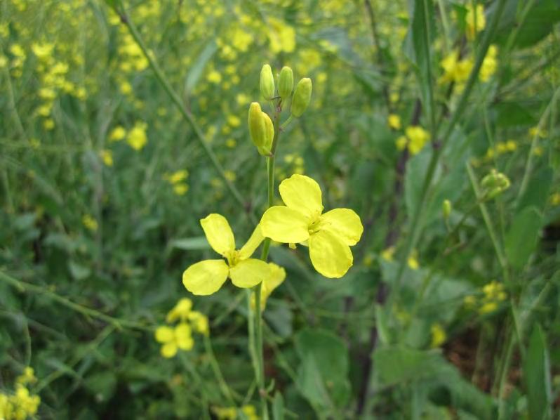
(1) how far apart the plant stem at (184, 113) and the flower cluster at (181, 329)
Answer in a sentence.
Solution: From the plant stem at (184, 113) to the flower cluster at (181, 329) it is 3.3 inches.
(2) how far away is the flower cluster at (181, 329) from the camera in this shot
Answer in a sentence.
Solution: The flower cluster at (181, 329) has a depth from the camera of 10.4 inches.
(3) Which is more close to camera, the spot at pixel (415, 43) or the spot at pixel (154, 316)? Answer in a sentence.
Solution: Weighing the spot at pixel (415, 43) against the spot at pixel (154, 316) for camera distance, the nearer is the spot at pixel (415, 43).
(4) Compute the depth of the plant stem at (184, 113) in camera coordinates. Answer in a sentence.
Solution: In camera coordinates, the plant stem at (184, 113) has a depth of 8.6 inches.
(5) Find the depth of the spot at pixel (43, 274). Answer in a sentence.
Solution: Along the camera's viewing axis, the spot at pixel (43, 274) is 12.7 inches out.
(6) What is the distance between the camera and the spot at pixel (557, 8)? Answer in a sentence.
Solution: The distance between the lens and the spot at pixel (557, 8) is 8.9 inches.
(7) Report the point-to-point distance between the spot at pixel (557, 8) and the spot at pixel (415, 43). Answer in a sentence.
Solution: The distance from the spot at pixel (557, 8) to the spot at pixel (415, 43) is 2.3 inches.
